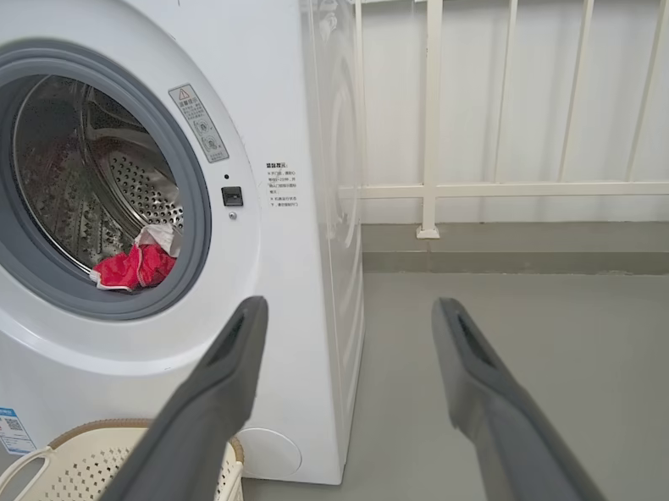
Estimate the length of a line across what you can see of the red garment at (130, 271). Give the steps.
Real size ≈ 10.8 cm
Edge pixels: (98, 288), (167, 253)
Size in the image = √((167 - 98)² + (288 - 253)²) = 77 px
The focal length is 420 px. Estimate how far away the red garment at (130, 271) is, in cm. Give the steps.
Distance from the camera = focal length × real size / size in the image = 420 × 10.8 / 77 = 58.9 cm
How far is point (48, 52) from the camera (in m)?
0.428
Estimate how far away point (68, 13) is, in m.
0.408
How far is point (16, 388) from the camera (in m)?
0.644
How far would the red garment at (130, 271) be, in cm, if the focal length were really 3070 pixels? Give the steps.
Distance from the camera = focal length × real size / size in the image = 3070 × 10.8 / 77 = 430.6 cm
